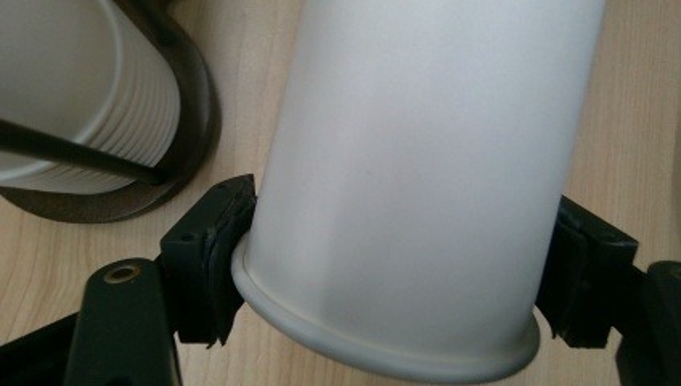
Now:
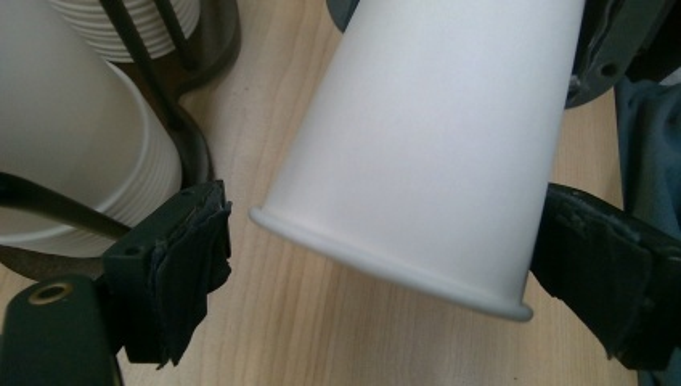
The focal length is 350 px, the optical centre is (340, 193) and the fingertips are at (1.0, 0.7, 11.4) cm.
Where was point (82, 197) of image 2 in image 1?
[55, 127]
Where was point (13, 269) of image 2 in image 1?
[26, 209]
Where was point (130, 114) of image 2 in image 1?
[102, 33]
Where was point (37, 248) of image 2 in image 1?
[37, 186]
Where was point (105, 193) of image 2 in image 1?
[82, 122]
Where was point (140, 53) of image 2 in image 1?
out of view
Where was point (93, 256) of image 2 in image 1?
[99, 192]
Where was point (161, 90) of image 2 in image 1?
[142, 1]
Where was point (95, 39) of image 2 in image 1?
out of view
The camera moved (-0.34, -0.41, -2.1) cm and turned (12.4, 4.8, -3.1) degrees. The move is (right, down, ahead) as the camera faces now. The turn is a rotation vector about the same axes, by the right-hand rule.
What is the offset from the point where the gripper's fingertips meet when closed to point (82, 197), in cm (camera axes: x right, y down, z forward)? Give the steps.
Match in image 1: (55, 127)
Lens distortion: small
With the camera's turn undone = (55, 127) rotated by (-12.4, -4.8, 3.1) degrees = (12, 185)
Parallax in x = 12 - 82 = -70 px
Pixels from centre = 12 - 340 = -328 px
Depth = (focal length * move right - pixels from centre * move ahead) / parallax = (350 * (-0.34) - (-328) * (-2.1)) / (-70) = (-119 - 688.8) / (-70) = -807.8 / (-70) = 11.5 cm
Right of the camera = (x - centre x) * depth / focal length = (82 - 340) * 11.5 / 350 = -8.5 cm
Down from the camera = (y - centre y) * depth / focal length = (197 - 193) * 11.5 / 350 = 0.1 cm
Offset = (right, down, depth) - fingertips = (-8.5, 0.1, 11.5) - (1.0, 0.7, 11.4) = (-9.5, -0.6, 0.1) cm
Would the fingertips close on that exact spot? no
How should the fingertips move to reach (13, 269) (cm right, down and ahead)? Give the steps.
Match in image 1: (26, 209)
Lens distortion: small
With the camera's turn undone = (26, 209) rotated by (-12.4, -4.8, 3.1) degrees = (-45, 272)
Parallax in x = -45 - 13 = -58 px
Pixels from centre = -45 - 340 = -385 px
Depth = (focal length * move right - pixels from centre * move ahead) / parallax = (350 * (-0.34) - (-385) * (-2.1)) / (-58) = (-119 - 808.5) / (-58) = -927.5 / (-58) = 16.0 cm
Right of the camera ~ -15.1 cm
Down from the camera ~ 3.5 cm
Offset = (right, down, depth) - fingertips = (-15.1, 3.5, 16.0) - (1.0, 0.7, 11.4) = (-16.1, 2.8, 4.6) cm
Would the fingertips close on that exact spot? no
